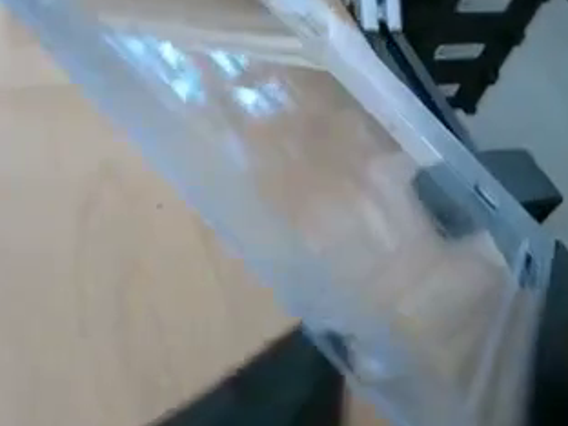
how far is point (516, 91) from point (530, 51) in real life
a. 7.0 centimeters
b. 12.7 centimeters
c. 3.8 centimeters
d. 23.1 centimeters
d.
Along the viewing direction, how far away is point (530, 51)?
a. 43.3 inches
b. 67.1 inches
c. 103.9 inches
b.
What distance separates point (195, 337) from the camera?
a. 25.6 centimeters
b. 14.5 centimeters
b.
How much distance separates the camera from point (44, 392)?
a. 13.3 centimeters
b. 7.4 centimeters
a.
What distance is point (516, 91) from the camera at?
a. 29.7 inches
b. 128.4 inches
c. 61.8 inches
c.
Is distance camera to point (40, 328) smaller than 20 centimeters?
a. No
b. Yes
b.
